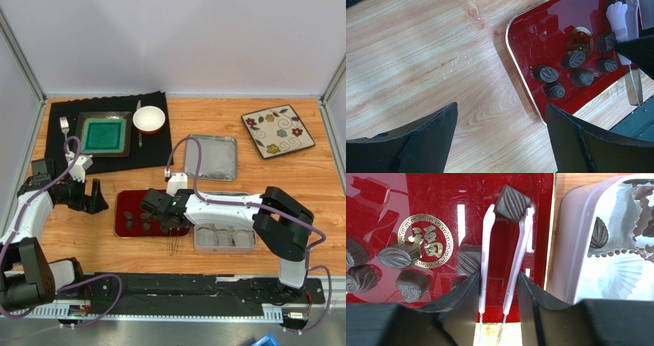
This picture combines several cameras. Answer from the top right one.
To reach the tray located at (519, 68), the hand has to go right.
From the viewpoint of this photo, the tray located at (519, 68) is 7.8 inches away.
